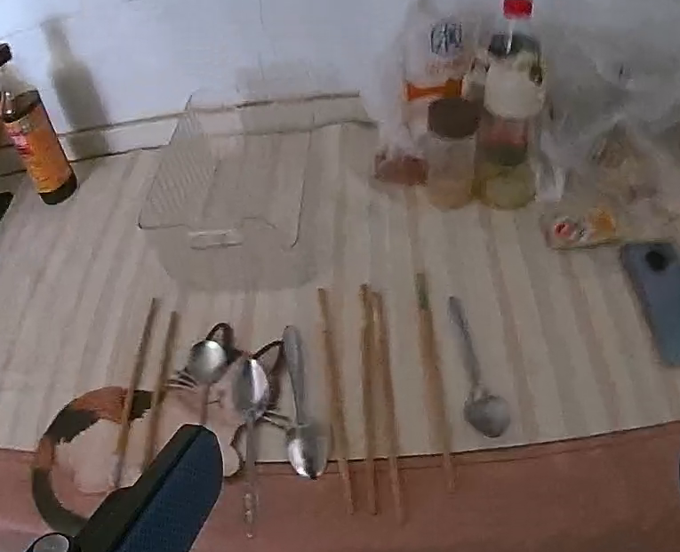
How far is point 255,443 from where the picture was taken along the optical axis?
1.597 ft

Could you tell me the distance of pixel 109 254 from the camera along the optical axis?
0.666m

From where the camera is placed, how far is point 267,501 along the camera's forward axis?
1.476ft

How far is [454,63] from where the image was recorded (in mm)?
629

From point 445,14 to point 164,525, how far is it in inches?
26.38

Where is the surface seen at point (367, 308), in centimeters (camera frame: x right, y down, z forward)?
(2.8, 3.3, 56.5)

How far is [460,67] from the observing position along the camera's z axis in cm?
63.8

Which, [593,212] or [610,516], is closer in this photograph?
[610,516]

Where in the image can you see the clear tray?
[229, 203]

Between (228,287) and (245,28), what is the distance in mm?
340

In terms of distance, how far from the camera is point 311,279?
606 millimetres

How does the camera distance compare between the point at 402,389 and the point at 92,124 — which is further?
the point at 92,124

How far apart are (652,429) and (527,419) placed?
0.123 metres

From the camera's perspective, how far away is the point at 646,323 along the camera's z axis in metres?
0.510

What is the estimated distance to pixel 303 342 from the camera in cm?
55.4

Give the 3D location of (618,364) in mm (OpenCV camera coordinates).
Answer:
(271, 89, 486)

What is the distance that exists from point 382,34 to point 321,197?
23.0cm

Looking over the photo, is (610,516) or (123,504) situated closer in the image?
(123,504)
